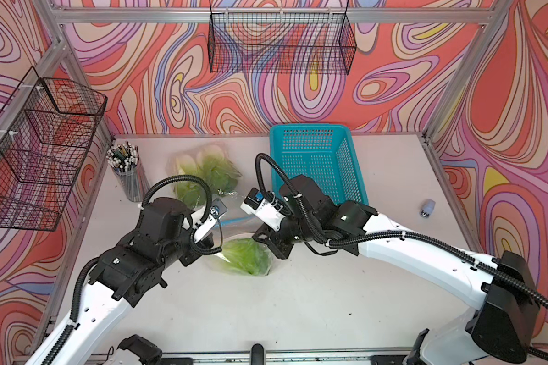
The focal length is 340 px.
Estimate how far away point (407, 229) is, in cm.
52.4
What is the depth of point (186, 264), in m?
0.67
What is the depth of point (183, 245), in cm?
61.7
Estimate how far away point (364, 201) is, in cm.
92.8
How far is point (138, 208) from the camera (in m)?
0.54
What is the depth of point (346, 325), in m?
0.83
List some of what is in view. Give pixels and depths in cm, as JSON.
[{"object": "metal pen holder cup", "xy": [123, 157], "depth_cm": 95.5}]
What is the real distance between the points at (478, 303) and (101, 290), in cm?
51.5
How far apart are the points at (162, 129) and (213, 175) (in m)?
0.37
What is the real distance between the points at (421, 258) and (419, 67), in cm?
78.0
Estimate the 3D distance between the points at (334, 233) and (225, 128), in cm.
77.1
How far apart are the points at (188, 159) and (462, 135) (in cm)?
88.3
